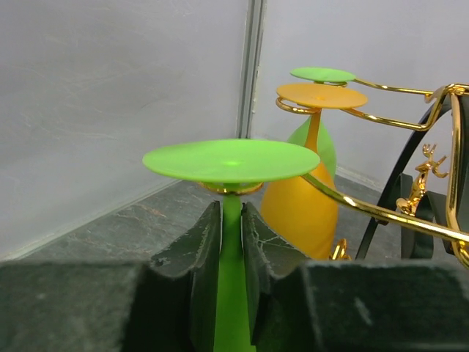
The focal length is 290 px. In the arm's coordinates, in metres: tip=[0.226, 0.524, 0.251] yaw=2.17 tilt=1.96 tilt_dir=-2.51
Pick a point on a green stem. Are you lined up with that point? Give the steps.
Green stem: pixel (231, 325)
Spot straight below the gripper: (230, 209)
Offset right in the picture ~ 0.003 m
Offset up in the picture ~ -0.041 m
Picture right, in the arm's axes = (cos(yaw), sin(yaw)) = (cos(2.17), sin(2.17)) = (-0.564, 0.826)
Picture up, in the arm's axes = (-sin(yaw), cos(yaw)) = (-0.826, -0.564)
Move = offset right * picture right + offset up * picture up = 0.003 * (-0.564, 0.826) + (-0.041) * (-0.826, -0.564) = (0.032, 0.026) m
Goal = tip + move = (0.226, 0.524) + (0.032, 0.026) = (0.258, 0.550) m
Length of the move = sqrt(0.032**2 + 0.026**2) = 0.041 m
Lined up (within 0.02 m)? 0.041 >= 0.02, so no
